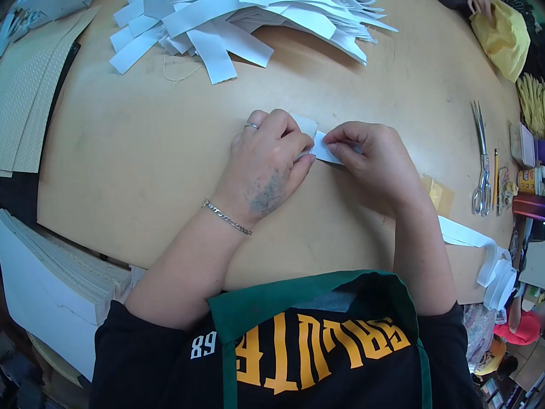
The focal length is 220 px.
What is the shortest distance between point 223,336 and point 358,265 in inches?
7.82

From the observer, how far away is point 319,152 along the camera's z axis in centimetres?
24.5

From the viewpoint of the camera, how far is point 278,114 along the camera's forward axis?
19.4 centimetres

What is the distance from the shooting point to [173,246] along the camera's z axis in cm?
20.7

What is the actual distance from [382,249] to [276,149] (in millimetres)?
209

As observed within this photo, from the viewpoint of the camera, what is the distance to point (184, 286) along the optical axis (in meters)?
0.188

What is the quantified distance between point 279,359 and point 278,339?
2.1cm

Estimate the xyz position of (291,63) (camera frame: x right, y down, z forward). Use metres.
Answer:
(0.024, -0.173, 0.226)

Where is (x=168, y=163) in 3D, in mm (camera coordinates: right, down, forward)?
(-118, -47, 225)

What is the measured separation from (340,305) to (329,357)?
11.2 cm

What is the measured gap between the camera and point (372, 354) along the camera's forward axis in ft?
0.483

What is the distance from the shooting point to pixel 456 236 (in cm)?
29.8

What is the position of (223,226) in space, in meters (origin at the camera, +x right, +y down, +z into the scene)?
(-0.045, 0.020, 0.197)

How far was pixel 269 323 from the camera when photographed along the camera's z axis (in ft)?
0.595

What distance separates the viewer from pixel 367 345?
0.158 metres

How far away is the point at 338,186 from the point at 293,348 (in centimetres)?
19.0

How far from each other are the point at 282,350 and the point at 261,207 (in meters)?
0.132

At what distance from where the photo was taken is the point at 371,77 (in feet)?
0.796
